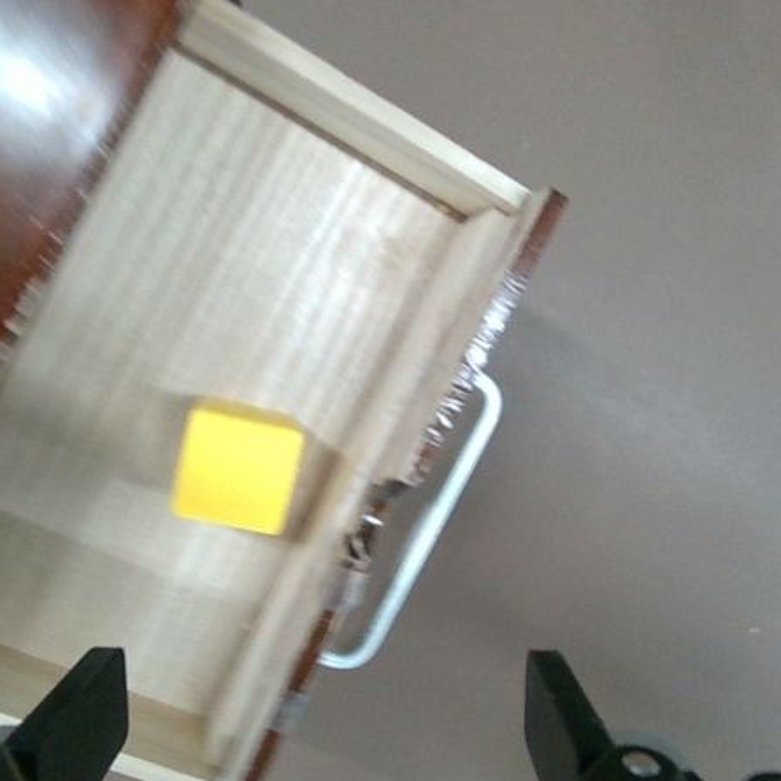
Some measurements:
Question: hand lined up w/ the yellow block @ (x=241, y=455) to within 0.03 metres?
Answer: No

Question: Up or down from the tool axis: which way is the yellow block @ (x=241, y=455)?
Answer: up

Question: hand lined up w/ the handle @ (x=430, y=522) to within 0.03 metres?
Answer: No

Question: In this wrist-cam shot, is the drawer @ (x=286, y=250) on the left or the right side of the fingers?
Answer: left

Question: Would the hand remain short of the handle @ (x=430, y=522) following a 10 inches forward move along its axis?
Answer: No

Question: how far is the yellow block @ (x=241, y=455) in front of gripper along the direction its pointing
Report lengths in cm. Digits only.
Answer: 13.6

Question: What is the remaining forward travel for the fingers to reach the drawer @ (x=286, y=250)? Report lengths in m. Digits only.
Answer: 0.183

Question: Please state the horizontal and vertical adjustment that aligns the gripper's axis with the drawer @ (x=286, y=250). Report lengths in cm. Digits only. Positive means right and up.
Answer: (-3.0, 13.5)

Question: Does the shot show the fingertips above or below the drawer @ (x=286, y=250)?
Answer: Below

